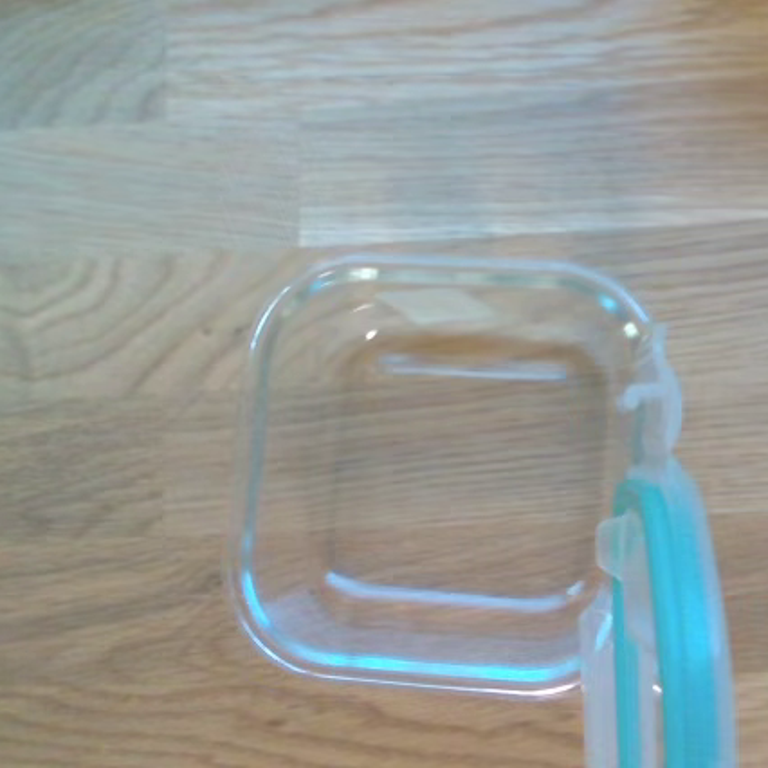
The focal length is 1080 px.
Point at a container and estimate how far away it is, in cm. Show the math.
Pixel: (469, 514)
Edge pixels: (481, 260), (481, 691)
Size in the image = 691 - 260 = 431 px
Real size ≈ 14.7 cm
Distance = focal length * real size / size in the image = 1080 * 14.7 / 431 = 36.8 cm
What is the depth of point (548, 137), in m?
0.390
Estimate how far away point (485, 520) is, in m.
0.378
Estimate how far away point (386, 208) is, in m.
0.395
